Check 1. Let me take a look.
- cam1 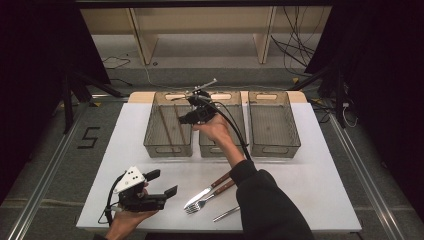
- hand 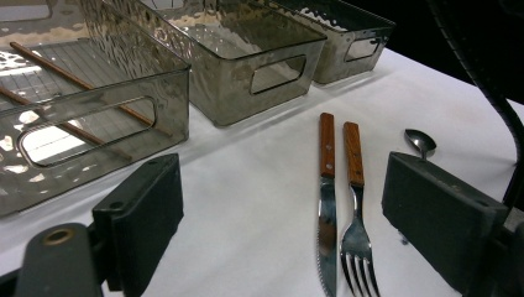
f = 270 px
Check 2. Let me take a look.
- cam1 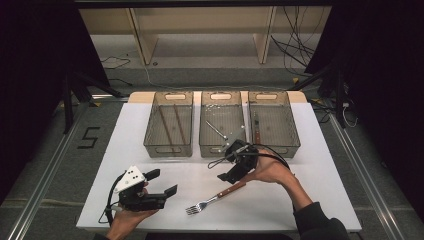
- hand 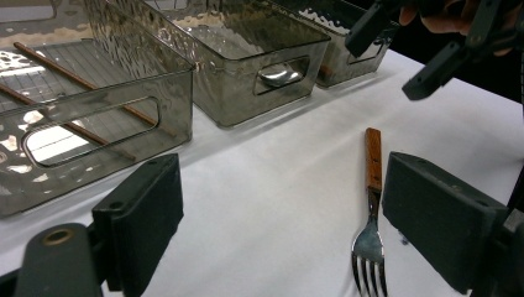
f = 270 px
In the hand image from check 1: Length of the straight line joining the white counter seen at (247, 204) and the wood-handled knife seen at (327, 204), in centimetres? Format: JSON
{"value_cm": 7}
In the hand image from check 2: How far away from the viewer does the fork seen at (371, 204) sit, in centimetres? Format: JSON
{"value_cm": 23}
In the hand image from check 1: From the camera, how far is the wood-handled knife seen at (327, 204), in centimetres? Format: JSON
{"value_cm": 22}
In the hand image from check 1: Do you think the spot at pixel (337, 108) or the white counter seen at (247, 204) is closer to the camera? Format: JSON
{"value": "white counter seen at (247, 204)"}
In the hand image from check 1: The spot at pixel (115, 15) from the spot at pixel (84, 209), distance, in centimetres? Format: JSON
{"value_cm": 20}
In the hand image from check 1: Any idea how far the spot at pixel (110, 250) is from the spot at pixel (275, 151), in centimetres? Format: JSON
{"value_cm": 21}
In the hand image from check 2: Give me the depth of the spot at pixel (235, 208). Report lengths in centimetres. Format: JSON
{"value_cm": 21}
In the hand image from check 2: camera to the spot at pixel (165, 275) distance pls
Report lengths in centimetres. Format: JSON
{"value_cm": 16}
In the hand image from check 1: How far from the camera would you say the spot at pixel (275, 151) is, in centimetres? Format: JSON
{"value_cm": 26}
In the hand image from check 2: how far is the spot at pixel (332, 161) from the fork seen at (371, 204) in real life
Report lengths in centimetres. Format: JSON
{"value_cm": 6}
